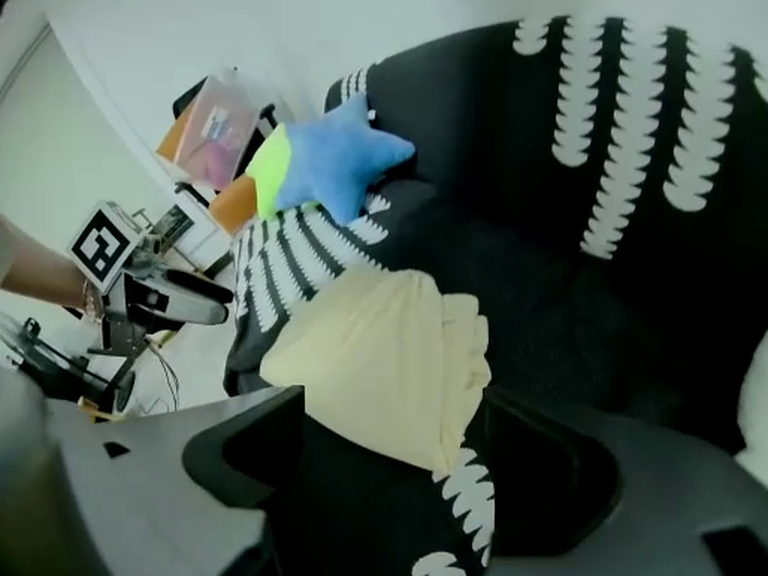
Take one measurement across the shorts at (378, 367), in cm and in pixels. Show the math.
Actual size ≈ 20.7 cm
Opposite edges: (345, 438), (423, 273)
Apparent size = √((423 − 345)² + (438 − 273)²) = 183 px
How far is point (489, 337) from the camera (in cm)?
23.7
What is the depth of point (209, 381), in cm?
91.3
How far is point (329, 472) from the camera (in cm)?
19.5
